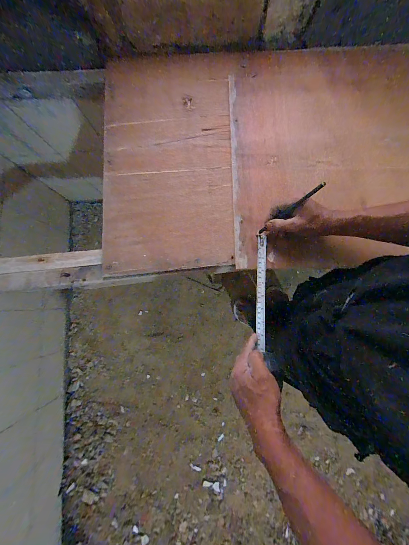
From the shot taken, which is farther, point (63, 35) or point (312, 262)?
point (63, 35)

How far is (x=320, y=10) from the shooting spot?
0.486 m

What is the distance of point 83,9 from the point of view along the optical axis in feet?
1.579

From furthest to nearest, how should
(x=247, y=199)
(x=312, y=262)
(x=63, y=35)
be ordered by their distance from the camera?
(x=63, y=35) > (x=247, y=199) > (x=312, y=262)

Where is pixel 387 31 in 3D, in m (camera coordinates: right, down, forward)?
(0.517, -0.686, 0.528)

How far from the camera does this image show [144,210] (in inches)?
19.83

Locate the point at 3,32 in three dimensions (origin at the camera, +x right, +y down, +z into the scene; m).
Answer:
(-0.464, -0.564, 0.515)

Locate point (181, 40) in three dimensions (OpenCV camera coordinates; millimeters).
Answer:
(-59, -611, 540)

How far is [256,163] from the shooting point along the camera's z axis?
19.40 inches

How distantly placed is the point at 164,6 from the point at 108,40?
0.160 metres

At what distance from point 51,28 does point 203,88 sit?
1.230 feet

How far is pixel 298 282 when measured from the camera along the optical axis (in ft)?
1.448

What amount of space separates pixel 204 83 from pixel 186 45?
0.121 m

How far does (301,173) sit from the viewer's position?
0.486 meters

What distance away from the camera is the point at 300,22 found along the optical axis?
0.511 metres

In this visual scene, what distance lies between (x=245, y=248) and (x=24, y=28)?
719mm

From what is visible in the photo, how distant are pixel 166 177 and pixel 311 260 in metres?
0.364

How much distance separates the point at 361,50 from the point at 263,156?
0.476m

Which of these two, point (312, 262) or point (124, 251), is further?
point (124, 251)

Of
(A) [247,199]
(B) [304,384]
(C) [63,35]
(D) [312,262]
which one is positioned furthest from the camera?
(C) [63,35]

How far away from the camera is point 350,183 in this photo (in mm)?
464

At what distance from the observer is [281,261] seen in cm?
45.1
